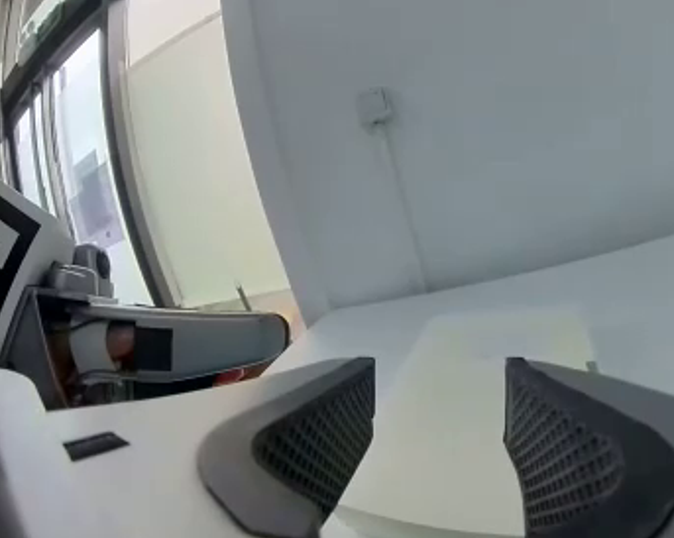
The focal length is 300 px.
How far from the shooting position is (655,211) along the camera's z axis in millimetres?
484

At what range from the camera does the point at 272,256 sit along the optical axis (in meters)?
1.226

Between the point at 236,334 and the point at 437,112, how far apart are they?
674 mm

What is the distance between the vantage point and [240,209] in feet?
3.961

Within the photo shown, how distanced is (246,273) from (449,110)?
3.358ft

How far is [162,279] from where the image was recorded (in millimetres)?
1435

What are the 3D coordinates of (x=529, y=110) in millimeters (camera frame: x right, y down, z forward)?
(439, -371, 532)

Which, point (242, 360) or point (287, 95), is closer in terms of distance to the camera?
point (242, 360)

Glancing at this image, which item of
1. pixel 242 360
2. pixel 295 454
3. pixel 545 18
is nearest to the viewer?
pixel 295 454

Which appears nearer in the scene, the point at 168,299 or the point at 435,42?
the point at 435,42

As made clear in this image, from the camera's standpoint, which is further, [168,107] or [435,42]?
[168,107]

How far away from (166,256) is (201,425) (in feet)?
5.262

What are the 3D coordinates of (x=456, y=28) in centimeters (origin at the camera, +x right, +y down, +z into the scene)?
(25.2, -57.4, 52.3)

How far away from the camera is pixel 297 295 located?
87.5 cm

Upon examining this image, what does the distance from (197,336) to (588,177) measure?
0.812 m

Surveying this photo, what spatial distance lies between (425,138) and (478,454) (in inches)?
25.25

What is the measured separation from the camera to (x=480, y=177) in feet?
2.067

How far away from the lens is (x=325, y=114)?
0.706m

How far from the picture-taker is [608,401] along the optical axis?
0.182 ft

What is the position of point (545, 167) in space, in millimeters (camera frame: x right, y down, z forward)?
(491, -235, 563)

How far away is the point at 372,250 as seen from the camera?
2.584 ft

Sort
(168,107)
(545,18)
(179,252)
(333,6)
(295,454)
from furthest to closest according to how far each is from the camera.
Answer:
(179,252) → (168,107) → (333,6) → (545,18) → (295,454)

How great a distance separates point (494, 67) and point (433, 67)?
0.496 feet
